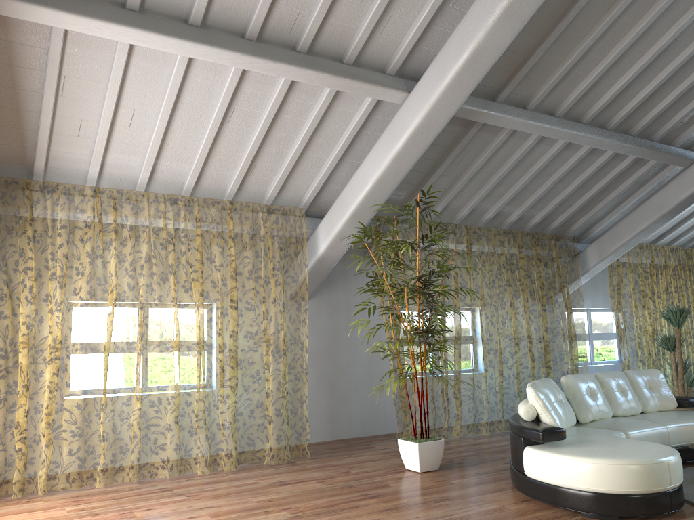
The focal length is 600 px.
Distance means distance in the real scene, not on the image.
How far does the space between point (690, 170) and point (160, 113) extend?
628 cm

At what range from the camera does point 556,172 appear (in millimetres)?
7281

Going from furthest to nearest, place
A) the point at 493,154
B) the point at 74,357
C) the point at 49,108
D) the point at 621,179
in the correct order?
1. the point at 74,357
2. the point at 621,179
3. the point at 493,154
4. the point at 49,108

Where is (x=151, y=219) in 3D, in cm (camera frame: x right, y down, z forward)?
(-374, -78, 1151)

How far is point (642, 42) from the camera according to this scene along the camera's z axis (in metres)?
5.75

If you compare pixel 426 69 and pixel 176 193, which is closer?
pixel 426 69

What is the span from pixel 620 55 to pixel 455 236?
538 cm

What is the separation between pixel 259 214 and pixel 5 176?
22.8 ft

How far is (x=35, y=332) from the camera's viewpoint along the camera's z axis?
12173 mm

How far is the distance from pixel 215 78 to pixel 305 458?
3.72 m

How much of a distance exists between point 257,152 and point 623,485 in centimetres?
402

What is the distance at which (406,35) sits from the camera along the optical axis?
194 inches

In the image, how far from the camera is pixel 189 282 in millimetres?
11880

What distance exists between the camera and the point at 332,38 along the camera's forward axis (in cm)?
478

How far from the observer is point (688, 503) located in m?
4.08

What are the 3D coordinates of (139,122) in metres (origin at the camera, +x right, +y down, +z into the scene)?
(-1.72, -1.14, 5.01)

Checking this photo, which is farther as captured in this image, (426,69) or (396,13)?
(426,69)

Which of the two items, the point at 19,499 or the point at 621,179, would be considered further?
the point at 621,179

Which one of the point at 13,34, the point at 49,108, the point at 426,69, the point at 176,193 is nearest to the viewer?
the point at 13,34

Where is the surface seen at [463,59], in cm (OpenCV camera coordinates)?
(88, -152, 456)

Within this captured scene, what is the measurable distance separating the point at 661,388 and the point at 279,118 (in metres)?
4.56

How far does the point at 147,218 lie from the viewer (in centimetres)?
1179

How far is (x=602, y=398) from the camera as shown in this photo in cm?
548
